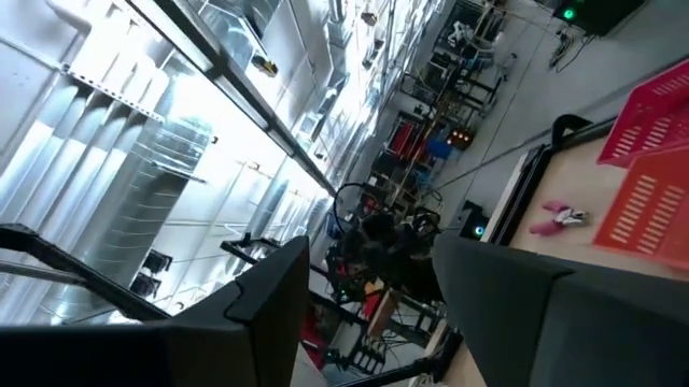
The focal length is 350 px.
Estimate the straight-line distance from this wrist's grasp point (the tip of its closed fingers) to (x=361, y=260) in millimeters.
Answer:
518

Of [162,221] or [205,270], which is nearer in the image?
[162,221]

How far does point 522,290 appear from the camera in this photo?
0.064m

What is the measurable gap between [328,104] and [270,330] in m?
5.223

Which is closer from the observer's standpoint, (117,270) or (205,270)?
(117,270)

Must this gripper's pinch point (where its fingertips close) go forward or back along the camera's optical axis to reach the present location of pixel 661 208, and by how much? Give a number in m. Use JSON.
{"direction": "forward", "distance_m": 0.247}

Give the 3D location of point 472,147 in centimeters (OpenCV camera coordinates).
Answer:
(194.7, -65.9, 527.7)

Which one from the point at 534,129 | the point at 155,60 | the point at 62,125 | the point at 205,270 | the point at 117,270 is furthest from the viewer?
the point at 205,270

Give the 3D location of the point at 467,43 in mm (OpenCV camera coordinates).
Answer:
(1823, -2164, 5096)

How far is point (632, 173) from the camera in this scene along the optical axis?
0.366 m

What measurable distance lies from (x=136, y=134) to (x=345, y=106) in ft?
10.958

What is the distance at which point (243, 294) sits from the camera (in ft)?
0.227

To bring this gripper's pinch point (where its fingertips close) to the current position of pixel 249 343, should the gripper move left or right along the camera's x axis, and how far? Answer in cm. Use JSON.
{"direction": "left", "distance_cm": 2.7}

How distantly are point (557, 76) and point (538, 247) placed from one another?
12.962 feet

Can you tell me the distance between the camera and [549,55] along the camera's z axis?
435.5cm

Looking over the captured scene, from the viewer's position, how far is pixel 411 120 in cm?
521.4

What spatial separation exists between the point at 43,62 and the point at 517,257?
2.523 m

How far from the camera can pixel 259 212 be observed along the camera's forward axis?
5.108m

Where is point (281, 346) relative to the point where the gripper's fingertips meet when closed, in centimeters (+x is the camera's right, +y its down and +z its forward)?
(-2.4, 1.6, -3.2)

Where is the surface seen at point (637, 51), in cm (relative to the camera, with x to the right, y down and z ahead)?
(208.0, -99.1, 245.1)

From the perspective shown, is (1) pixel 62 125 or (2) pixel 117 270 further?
(2) pixel 117 270

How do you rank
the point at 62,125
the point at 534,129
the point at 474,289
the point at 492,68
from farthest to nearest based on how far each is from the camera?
the point at 492,68, the point at 534,129, the point at 62,125, the point at 474,289

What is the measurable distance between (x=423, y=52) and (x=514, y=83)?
1397 mm

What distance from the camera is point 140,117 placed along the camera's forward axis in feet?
7.337

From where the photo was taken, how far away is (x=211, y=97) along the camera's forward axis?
2.830 metres

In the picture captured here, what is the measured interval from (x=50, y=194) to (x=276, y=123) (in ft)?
6.180

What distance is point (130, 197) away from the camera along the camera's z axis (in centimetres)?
256.4
